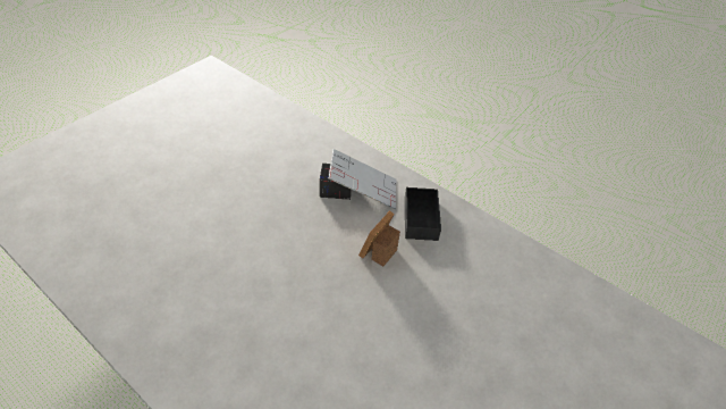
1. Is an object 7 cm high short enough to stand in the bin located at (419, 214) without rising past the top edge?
no
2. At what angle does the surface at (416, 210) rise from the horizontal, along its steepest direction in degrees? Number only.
0
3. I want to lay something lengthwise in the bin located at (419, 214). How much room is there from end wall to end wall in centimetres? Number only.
12
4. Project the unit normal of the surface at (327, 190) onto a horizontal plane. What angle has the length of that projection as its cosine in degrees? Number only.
0
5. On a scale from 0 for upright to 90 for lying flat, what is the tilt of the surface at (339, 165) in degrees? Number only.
62
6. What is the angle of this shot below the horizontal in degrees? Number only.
47
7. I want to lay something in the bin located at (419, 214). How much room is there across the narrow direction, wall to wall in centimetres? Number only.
7
